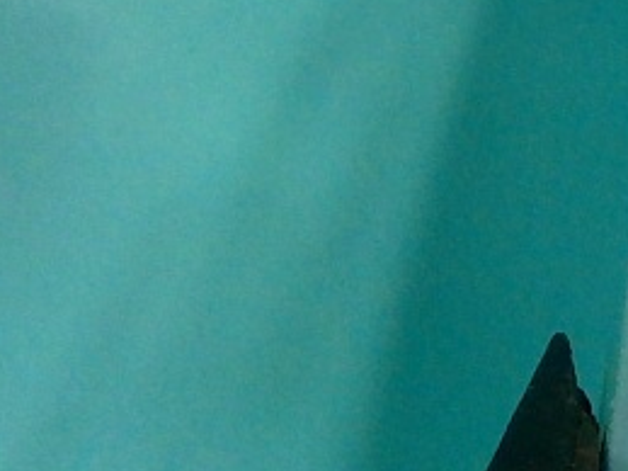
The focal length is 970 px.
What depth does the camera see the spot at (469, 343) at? 18.2 cm.
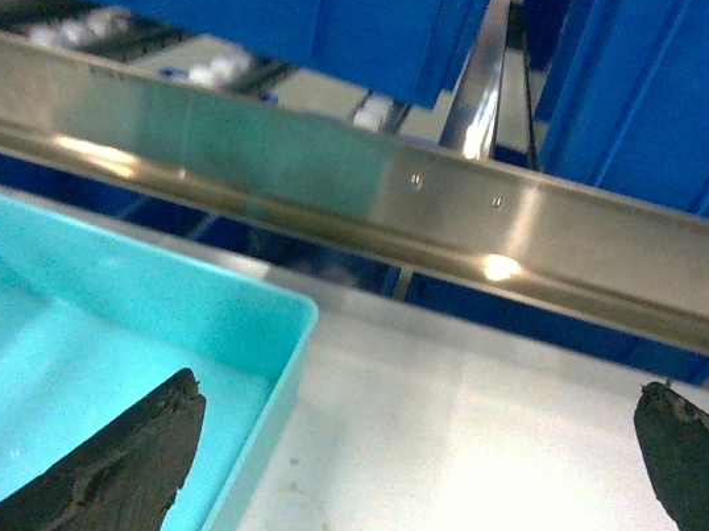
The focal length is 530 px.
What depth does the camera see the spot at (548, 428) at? 41.6 cm.
